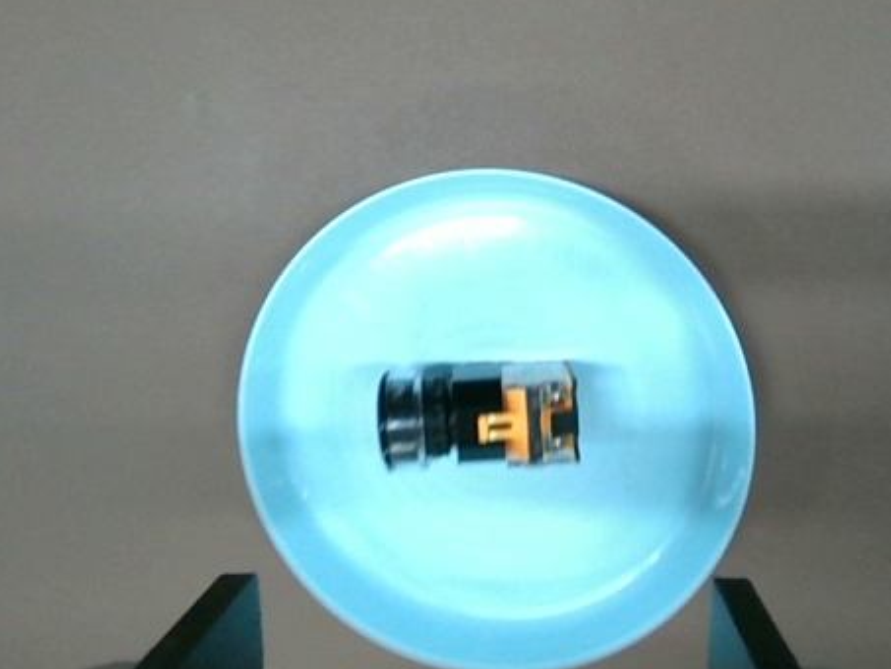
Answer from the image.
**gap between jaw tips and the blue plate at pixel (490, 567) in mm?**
Around 133 mm.

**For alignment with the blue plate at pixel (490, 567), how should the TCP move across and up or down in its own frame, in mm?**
6 mm left, 40 mm down.

